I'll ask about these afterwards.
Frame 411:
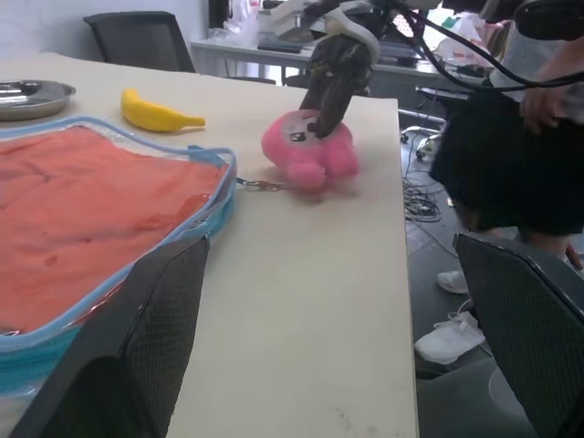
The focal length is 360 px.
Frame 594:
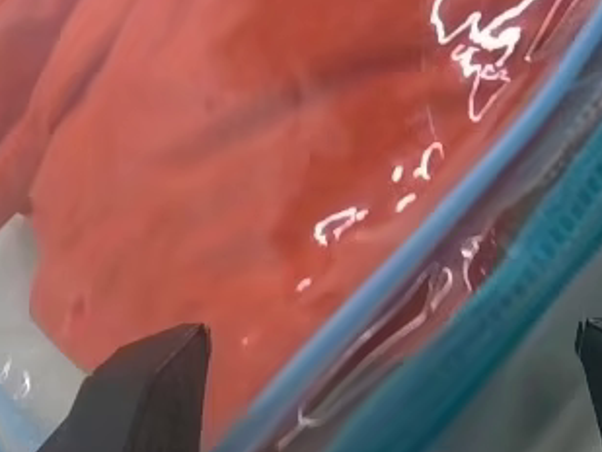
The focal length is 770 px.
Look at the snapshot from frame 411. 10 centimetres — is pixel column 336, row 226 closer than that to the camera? No.
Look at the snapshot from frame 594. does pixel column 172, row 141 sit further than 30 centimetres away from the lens No.
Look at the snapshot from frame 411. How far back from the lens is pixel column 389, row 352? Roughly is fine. 22 centimetres.
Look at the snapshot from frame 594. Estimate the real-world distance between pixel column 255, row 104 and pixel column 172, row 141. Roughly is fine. 2 centimetres.
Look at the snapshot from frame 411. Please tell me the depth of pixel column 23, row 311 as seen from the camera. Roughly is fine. 19 centimetres.
